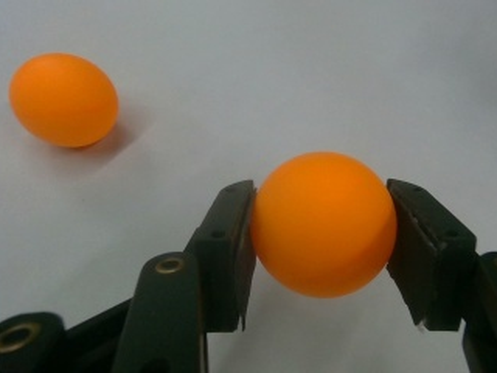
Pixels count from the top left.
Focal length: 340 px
How wide is the orange ball at column 325, row 216, for grasping purposes? -> 3.3 cm
What depth would a depth sensor at the camera report for the orange ball at column 325, row 216? -> 6.8 cm
